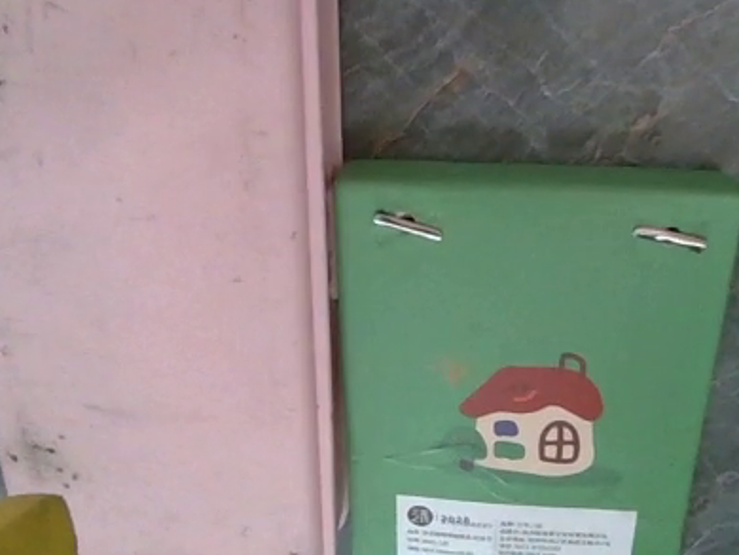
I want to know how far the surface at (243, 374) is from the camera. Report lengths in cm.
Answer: 17.7 centimeters
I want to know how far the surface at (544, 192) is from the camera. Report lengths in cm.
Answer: 15.9 centimeters
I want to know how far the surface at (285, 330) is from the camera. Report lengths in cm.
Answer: 17.2 centimeters
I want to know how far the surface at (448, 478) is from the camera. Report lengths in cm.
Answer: 19.6 centimeters
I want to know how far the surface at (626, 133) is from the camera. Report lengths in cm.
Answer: 16.9 centimeters
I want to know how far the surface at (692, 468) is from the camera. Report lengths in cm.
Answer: 18.3 centimeters
